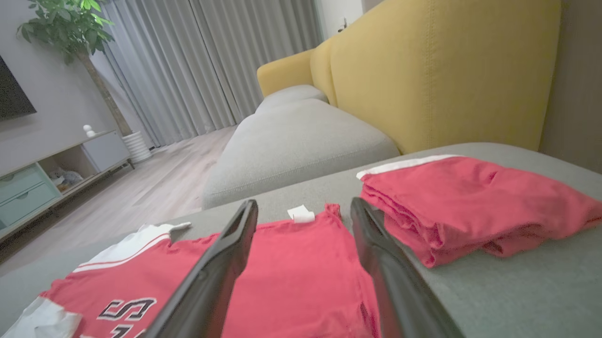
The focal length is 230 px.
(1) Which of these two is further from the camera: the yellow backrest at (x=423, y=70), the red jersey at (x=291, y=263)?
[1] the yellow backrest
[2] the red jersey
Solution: 1
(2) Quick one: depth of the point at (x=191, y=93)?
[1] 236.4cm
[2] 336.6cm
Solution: 2
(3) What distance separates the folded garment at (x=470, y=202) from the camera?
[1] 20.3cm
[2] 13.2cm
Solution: 1
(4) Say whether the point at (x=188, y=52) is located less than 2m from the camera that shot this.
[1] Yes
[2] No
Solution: 2
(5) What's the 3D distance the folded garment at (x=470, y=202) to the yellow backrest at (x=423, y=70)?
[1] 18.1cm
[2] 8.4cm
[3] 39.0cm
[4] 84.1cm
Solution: 3
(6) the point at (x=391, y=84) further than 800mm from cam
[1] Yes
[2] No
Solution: 2
